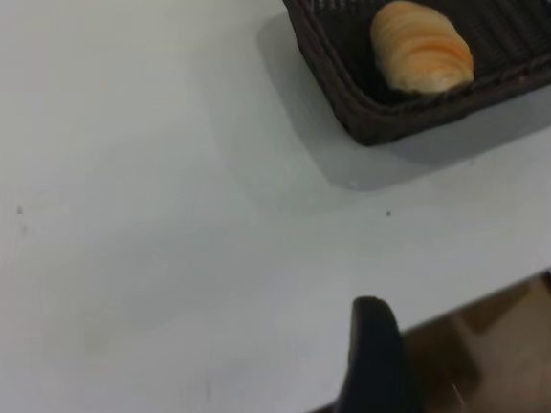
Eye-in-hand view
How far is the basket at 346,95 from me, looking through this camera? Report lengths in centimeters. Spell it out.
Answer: forty-one centimetres
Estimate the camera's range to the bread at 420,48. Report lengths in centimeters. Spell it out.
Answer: forty-six centimetres
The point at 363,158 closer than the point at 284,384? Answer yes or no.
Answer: no
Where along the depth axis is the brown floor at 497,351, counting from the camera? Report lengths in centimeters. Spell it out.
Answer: one hundred twenty-eight centimetres
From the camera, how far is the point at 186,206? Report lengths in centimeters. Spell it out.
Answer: forty-eight centimetres
